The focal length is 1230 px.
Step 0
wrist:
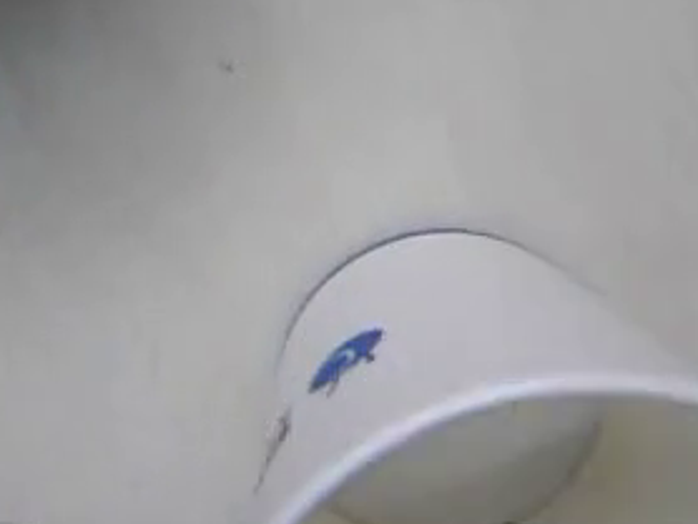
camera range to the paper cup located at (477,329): 5.3 inches
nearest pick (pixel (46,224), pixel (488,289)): pixel (488,289)
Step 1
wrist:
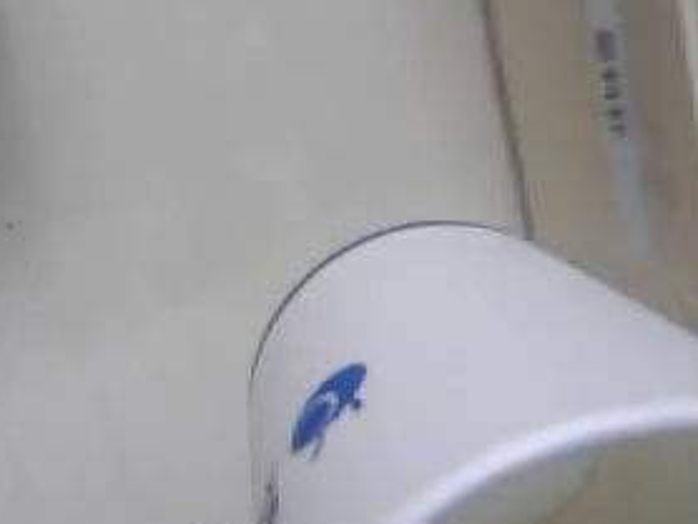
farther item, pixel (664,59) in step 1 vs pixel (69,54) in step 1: pixel (69,54) in step 1
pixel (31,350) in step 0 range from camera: 7.6 inches
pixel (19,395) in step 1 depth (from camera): 10.7 inches
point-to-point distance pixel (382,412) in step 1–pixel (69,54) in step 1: 6.8 inches
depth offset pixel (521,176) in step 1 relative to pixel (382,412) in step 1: 7.5 inches
